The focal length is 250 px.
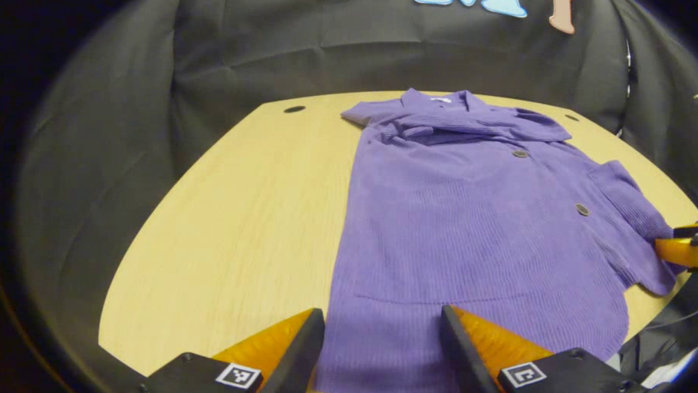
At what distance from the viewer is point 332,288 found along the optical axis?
0.540ft

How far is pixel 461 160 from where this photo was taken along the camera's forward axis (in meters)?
0.282

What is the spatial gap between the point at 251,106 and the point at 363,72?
40.4 cm

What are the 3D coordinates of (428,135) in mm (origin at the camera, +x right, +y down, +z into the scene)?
(109, -100, 324)

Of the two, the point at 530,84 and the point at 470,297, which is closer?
the point at 470,297

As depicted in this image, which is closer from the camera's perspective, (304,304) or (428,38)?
(304,304)

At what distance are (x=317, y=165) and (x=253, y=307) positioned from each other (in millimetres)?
216

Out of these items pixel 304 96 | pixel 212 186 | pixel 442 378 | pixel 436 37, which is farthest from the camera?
pixel 304 96

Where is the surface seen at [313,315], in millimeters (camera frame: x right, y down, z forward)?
(-23, 79, 129)

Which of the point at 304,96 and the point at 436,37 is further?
the point at 304,96

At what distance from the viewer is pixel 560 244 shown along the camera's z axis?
15.5 centimetres

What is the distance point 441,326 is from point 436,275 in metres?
0.047

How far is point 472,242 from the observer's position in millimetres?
180

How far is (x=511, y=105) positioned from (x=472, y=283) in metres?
0.683

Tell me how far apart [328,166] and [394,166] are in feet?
0.279

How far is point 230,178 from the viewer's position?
318 millimetres

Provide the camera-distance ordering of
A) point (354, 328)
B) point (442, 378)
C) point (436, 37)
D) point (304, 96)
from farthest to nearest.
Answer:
1. point (304, 96)
2. point (436, 37)
3. point (354, 328)
4. point (442, 378)

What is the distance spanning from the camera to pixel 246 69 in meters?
0.681

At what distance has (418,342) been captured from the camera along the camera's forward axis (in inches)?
4.77

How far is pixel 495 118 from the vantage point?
0.349 m

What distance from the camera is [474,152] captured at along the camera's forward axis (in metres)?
0.296

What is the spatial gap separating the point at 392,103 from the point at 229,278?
48.8 cm

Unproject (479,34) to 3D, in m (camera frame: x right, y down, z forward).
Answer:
(0.365, -0.578, 0.516)
